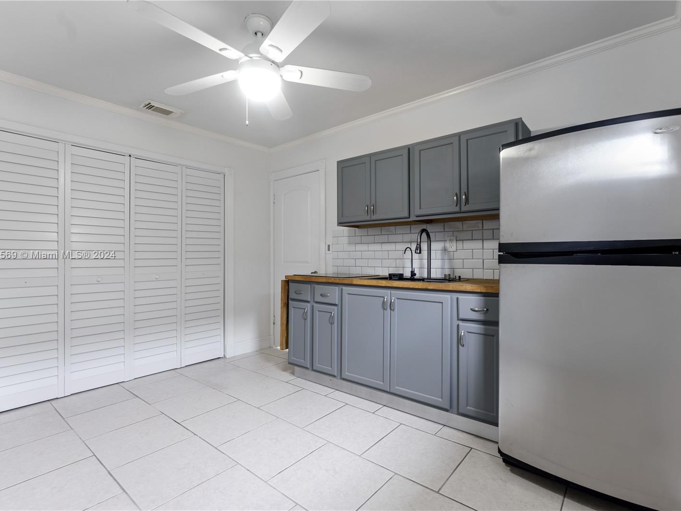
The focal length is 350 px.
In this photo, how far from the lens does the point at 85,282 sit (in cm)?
317

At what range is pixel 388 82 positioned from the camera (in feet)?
9.36

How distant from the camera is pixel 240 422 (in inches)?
98.0

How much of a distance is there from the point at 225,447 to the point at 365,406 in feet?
3.58

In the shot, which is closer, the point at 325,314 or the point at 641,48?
the point at 641,48

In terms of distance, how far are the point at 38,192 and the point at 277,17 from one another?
248 cm

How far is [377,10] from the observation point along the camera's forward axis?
2.02 metres

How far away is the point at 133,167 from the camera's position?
3.50m

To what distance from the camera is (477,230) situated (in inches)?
112

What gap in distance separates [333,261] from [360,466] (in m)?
2.29

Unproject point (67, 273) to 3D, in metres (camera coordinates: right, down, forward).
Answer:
(-2.39, 0.16, 3.06)

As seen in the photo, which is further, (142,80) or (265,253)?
(265,253)

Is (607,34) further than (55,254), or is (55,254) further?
(55,254)

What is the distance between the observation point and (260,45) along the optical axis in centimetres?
187

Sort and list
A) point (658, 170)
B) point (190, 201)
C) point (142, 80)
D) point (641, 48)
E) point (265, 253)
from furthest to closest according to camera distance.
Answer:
point (265, 253) → point (190, 201) → point (142, 80) → point (641, 48) → point (658, 170)

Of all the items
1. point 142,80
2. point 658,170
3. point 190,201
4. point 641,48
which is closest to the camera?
point 658,170

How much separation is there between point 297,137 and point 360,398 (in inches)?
121

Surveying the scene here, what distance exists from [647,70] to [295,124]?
297cm

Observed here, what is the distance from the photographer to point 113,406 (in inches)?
111

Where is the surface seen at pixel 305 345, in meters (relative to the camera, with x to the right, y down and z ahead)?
(-0.34, 0.87, 3.33)

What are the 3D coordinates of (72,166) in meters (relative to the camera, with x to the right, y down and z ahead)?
(-2.38, -0.79, 3.11)

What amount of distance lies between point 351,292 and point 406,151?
4.21ft

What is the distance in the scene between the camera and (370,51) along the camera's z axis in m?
2.43
